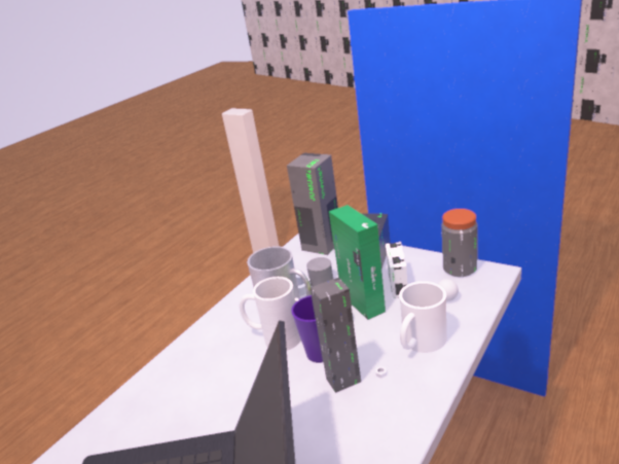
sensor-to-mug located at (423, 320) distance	33.7 inches
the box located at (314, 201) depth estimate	44.8 inches
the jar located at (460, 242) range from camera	39.8 inches
